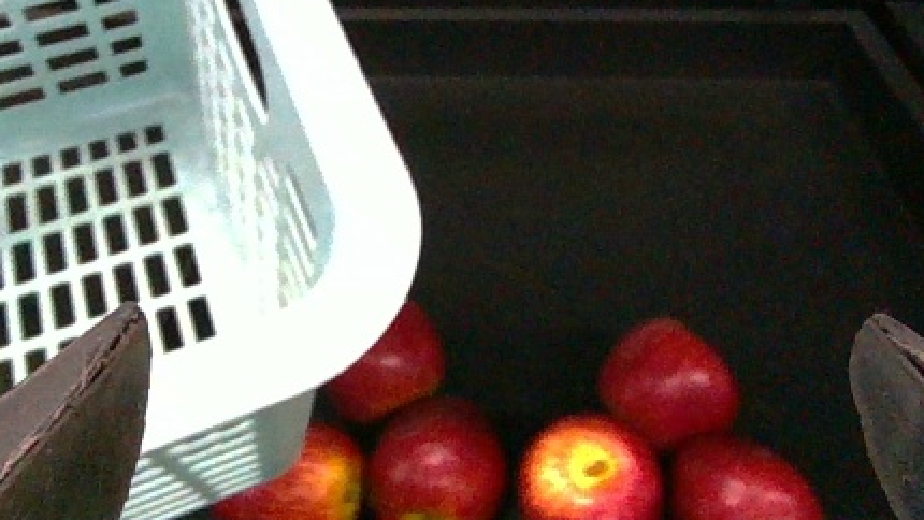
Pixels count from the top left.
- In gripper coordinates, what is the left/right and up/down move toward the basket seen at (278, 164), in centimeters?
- left by 5.1 cm, down by 5.3 cm
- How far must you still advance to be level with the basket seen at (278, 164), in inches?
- 5.1 in
